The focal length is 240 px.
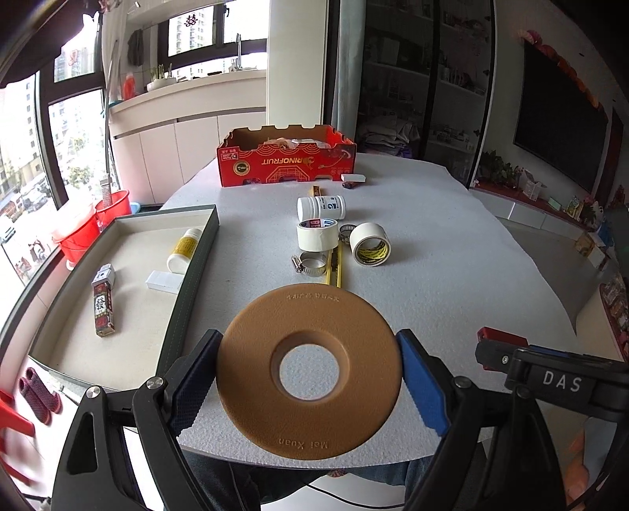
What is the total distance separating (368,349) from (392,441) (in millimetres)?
118

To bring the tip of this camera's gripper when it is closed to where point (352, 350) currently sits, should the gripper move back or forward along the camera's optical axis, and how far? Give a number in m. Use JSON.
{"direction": "back", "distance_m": 0.033}

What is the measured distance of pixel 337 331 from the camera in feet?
0.336

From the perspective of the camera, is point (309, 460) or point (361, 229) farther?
point (361, 229)

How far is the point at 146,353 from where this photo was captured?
18.7 cm

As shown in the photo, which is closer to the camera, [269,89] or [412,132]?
[269,89]

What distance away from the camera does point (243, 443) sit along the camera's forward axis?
143 mm

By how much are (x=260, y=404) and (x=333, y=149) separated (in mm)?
479

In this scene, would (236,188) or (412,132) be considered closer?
(236,188)

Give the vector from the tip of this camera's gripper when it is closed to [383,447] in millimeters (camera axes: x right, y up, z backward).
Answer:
(57, -103, -11)

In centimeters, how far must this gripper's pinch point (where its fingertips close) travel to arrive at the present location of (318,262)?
17.6

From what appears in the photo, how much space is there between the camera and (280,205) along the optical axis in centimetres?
41.0

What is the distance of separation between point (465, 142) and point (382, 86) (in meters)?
0.700

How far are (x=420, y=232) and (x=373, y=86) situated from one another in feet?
4.220

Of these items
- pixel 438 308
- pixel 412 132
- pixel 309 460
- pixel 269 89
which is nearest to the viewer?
pixel 309 460

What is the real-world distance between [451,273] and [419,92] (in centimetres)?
140.7

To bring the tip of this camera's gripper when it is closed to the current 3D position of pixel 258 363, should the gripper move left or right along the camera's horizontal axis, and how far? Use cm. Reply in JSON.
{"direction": "left", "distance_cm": 2.1}

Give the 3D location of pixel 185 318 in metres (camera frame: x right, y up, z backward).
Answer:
(-0.122, -0.049, -0.215)

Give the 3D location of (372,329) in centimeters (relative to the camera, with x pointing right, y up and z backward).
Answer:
(2.8, -2.7, -10.2)

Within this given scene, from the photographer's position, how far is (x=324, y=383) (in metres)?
0.187

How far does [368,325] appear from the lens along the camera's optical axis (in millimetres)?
103

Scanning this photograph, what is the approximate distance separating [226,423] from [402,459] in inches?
5.54

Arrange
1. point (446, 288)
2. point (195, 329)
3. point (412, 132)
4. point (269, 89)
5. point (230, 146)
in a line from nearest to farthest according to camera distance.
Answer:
point (195, 329), point (446, 288), point (230, 146), point (269, 89), point (412, 132)

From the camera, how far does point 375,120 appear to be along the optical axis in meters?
1.094

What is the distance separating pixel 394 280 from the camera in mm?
281

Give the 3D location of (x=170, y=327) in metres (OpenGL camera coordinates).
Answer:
(-0.118, -0.050, -0.180)

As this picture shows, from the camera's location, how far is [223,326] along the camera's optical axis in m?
0.225
